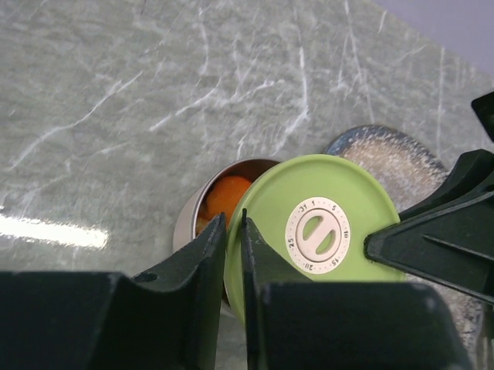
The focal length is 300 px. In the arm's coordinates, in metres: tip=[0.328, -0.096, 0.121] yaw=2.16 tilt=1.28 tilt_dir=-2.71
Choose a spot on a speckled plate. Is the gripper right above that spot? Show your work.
Speckled plate: pixel (386, 150)
Where the gripper would land: (175, 251)
Gap right in the picture ≈ 0.248 m
Gap up in the picture ≈ 0.140 m
Picture right, in the arm's axes = (cos(yaw), sin(yaw)) = (cos(2.16), sin(2.16)) = (-0.556, 0.831)
Picture up, in the arm's axes = (-sin(yaw), cos(yaw)) = (-0.831, -0.556)
Move = gap right * picture right + gap up * picture up = 0.248 * (-0.556, 0.831) + 0.140 * (-0.831, -0.556) = (-0.254, 0.128) m
Target = tip + move = (0.328, -0.096) + (-0.254, 0.128) = (0.074, 0.032) m
Length of the move = sqrt((-0.254)^2 + 0.128^2) = 0.284 m
Lined up (within 0.02 m)? 0.284 >= 0.02, so no
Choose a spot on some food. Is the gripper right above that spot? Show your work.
Food: pixel (228, 193)
Where the gripper would land: (175, 251)
Gap right in the picture ≈ 0.020 m
Gap up in the picture ≈ 0.035 m
Picture right, in the arm's axes = (cos(yaw), sin(yaw)) = (cos(2.16), sin(2.16)) = (-0.556, 0.831)
Picture up, in the arm's axes = (-sin(yaw), cos(yaw)) = (-0.831, -0.556)
Move = gap right * picture right + gap up * picture up = 0.020 * (-0.556, 0.831) + 0.035 * (-0.831, -0.556) = (-0.040, -0.003) m
Target = tip + move = (0.328, -0.096) + (-0.040, -0.003) = (0.288, -0.099) m
Length of the move = sqrt((-0.040)^2 + (-0.003)^2) = 0.040 m
Lined up (within 0.02 m)? 0.040 >= 0.02, so no
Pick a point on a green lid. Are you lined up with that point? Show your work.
Green lid: pixel (316, 232)
Where the gripper would land: (175, 251)
Gap right in the picture ≈ 0.051 m
Gap up in the picture ≈ 0.001 m
Picture right, in the arm's axes = (cos(yaw), sin(yaw)) = (cos(2.16), sin(2.16)) = (-0.556, 0.831)
Picture up, in the arm's axes = (-sin(yaw), cos(yaw)) = (-0.831, -0.556)
Move = gap right * picture right + gap up * picture up = 0.051 * (-0.556, 0.831) + 0.001 * (-0.831, -0.556) = (-0.029, 0.042) m
Target = tip + move = (0.328, -0.096) + (-0.029, 0.042) = (0.299, -0.054) m
Length of the move = sqrt((-0.029)^2 + 0.042^2) = 0.051 m
Lined up (within 0.02 m)? 0.051 >= 0.02, so no
